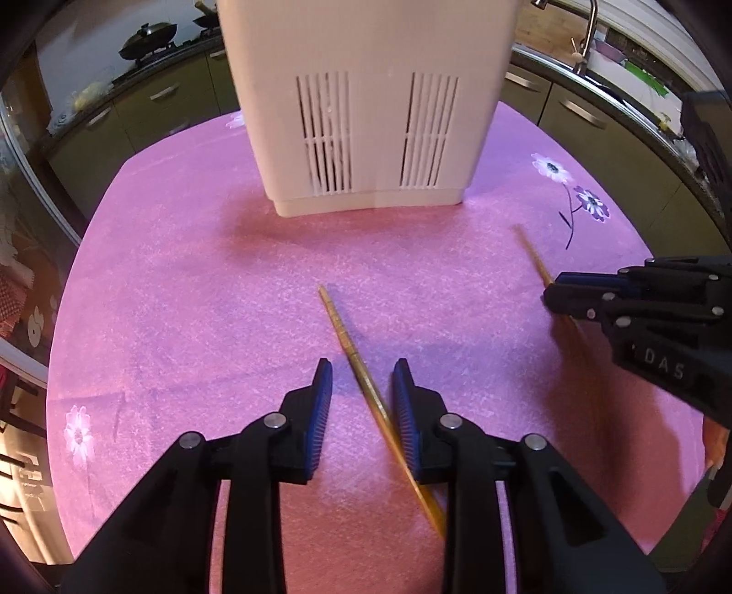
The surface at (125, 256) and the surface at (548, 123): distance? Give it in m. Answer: 0.859 m
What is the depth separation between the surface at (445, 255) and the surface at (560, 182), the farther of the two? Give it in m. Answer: 0.052 m
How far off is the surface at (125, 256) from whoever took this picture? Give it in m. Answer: 0.166 m
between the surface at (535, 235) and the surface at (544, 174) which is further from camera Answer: The surface at (544, 174)
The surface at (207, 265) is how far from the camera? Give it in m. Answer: 0.160 m
